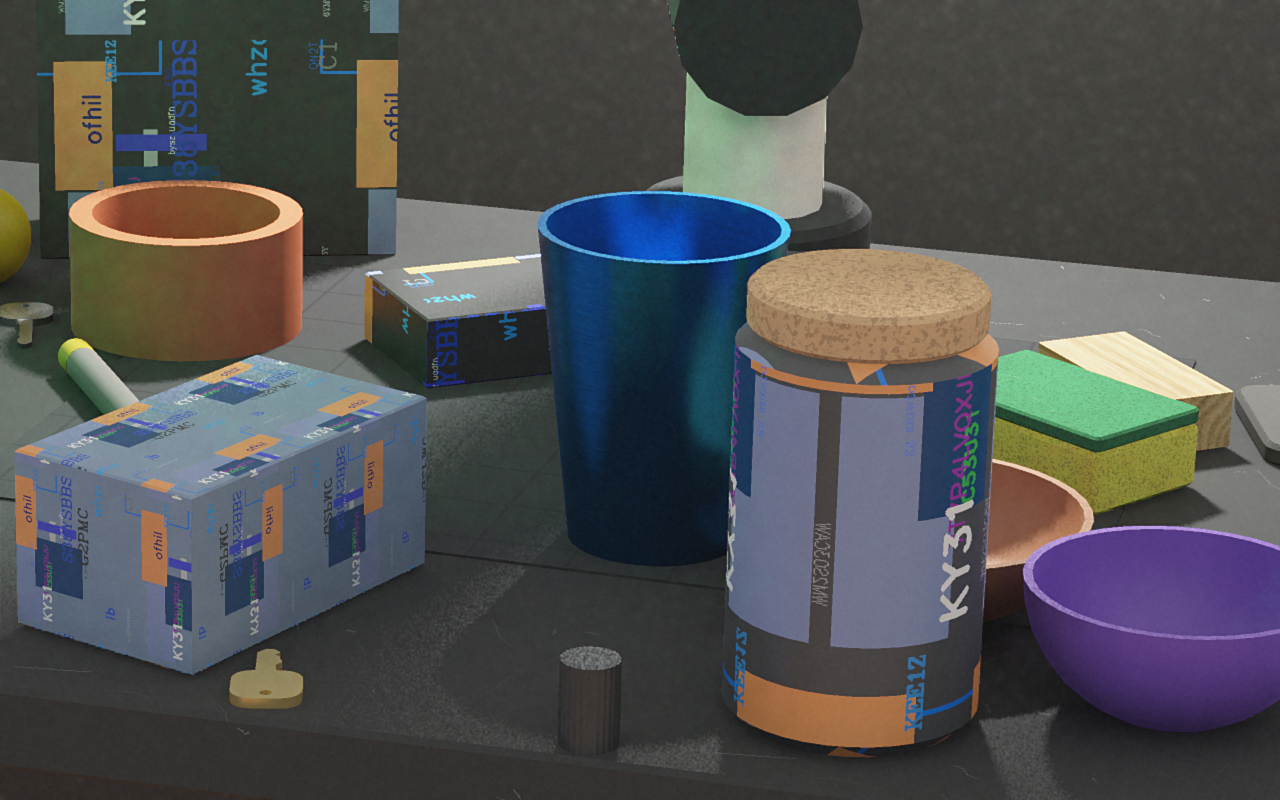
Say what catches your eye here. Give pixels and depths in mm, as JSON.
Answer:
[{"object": "cup", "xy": [649, 364], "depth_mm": 1447}]

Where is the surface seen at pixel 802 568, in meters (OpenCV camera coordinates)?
(0.050, 0.052, 1.308)

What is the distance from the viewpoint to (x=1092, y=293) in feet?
5.920

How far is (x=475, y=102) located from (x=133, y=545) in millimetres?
818

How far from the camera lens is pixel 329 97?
180.1cm

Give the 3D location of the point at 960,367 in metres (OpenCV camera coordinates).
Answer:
(0.098, -0.010, 1.296)

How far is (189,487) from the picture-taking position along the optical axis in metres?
1.362

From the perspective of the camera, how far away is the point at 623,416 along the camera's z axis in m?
1.457

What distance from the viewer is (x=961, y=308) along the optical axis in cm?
129.4

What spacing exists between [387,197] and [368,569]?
40.0cm

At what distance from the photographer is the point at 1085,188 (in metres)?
2.100

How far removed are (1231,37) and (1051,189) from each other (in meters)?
0.119

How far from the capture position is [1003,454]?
1.566 m

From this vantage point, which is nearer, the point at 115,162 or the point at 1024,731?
the point at 1024,731

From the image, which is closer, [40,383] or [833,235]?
[40,383]

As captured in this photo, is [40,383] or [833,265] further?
[40,383]

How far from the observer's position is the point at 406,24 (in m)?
2.158

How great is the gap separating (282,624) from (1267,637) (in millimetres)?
328
